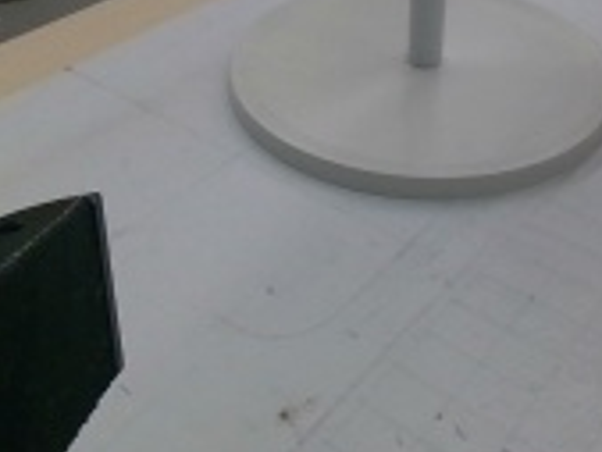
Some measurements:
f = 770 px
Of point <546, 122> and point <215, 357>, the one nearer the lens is point <215, 357>.
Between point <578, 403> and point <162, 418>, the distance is 14 cm.
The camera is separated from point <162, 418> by 27 cm.
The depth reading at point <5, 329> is 8 cm.
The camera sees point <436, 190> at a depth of 34 cm.
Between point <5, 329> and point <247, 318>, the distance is 22 cm.
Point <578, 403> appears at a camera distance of 26 cm.
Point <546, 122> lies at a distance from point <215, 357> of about 20 cm.
